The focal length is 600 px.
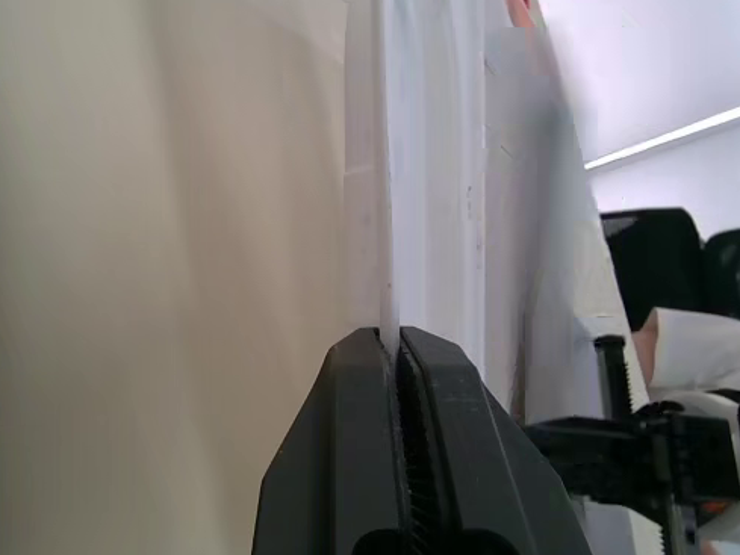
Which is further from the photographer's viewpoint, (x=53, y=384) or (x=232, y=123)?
(x=232, y=123)

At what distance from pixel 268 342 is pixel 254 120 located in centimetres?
7.3

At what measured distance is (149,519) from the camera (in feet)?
0.382

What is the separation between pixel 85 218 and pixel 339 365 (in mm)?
78

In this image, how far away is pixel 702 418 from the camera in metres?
0.269

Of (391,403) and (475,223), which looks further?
(475,223)

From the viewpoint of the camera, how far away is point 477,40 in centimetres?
18.5

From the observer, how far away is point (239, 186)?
172mm

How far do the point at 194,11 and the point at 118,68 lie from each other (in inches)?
1.76

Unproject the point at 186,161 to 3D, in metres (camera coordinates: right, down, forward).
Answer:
(-0.049, -0.031, 0.157)

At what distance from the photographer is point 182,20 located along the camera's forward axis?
173 millimetres

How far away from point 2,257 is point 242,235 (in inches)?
2.71

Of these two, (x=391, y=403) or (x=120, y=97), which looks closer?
(x=391, y=403)

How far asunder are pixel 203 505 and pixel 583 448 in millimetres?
190

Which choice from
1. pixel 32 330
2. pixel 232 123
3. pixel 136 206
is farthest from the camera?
pixel 232 123

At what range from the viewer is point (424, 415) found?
0.070 meters

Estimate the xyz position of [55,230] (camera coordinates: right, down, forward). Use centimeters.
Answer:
(-6.4, -1.0, 11.8)

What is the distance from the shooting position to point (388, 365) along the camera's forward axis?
8.1cm

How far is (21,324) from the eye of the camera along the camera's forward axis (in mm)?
107

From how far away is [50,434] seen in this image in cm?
10.5

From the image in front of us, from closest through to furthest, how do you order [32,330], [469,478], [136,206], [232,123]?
1. [469,478]
2. [32,330]
3. [136,206]
4. [232,123]

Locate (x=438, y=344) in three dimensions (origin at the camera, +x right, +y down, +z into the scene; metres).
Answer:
(0.010, 0.010, 0.086)
